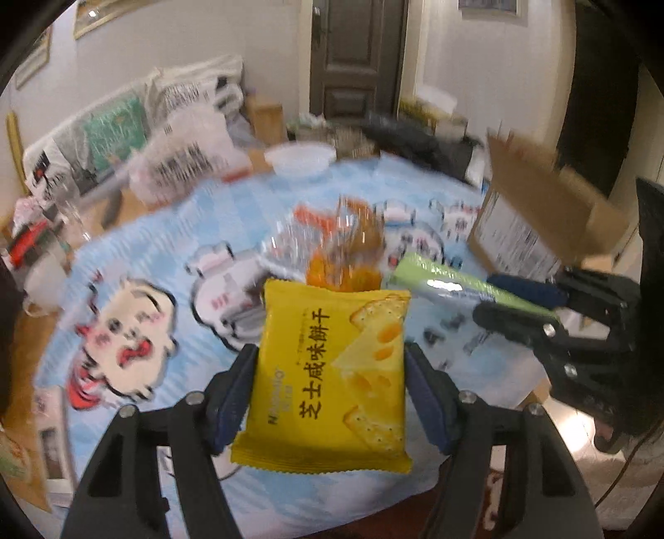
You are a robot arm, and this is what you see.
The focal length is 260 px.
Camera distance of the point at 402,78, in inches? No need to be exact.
Around 65 in
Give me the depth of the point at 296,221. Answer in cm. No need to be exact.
Around 29 cm
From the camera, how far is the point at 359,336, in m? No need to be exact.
Around 0.11 m
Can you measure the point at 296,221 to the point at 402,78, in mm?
Around 2305 mm
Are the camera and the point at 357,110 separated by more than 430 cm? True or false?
False
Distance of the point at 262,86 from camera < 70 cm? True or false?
False
